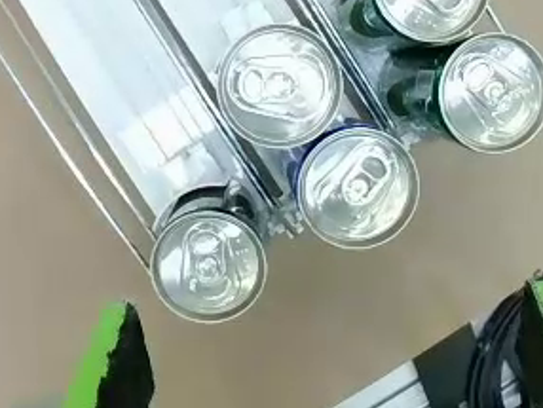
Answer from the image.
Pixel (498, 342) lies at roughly 59.4 cm from the camera.
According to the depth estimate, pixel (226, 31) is 40.3 cm from the camera.
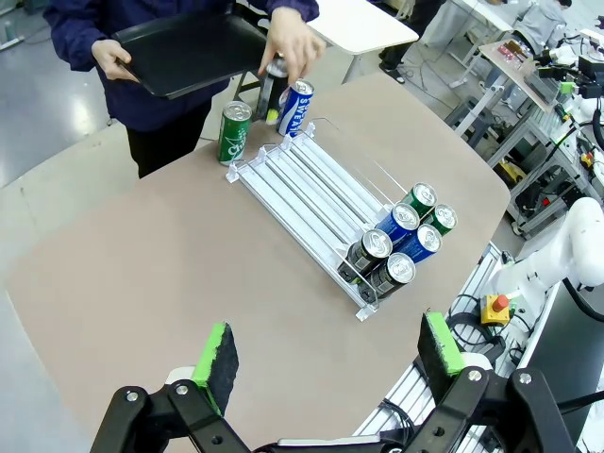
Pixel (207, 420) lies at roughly 8.5 cm from the camera.
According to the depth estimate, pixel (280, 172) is 69.8 cm from the camera.
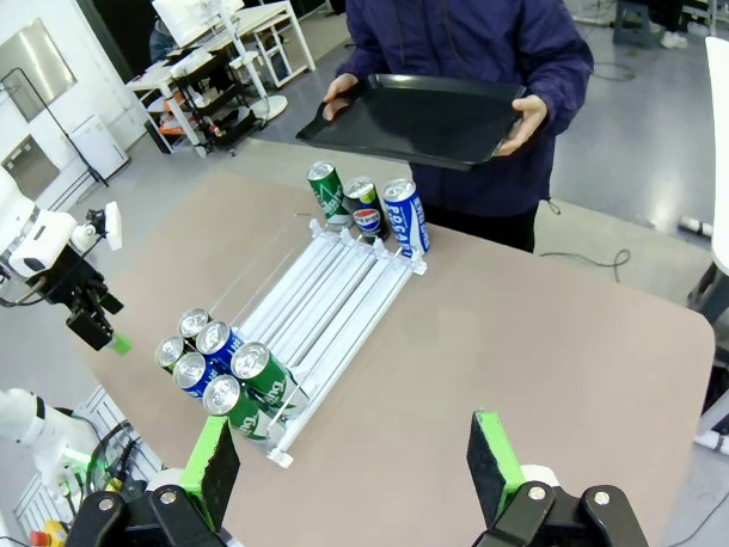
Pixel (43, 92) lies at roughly 274.6 cm from the camera.
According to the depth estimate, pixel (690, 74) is 204.4 cm from the camera.
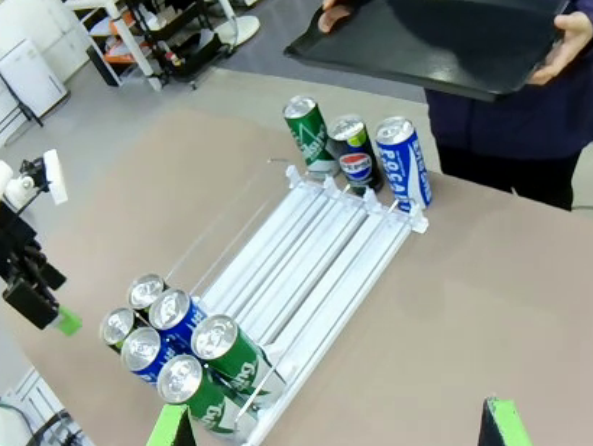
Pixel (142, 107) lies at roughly 289.9 cm from the camera.
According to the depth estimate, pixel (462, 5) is 60.9 cm from the camera.
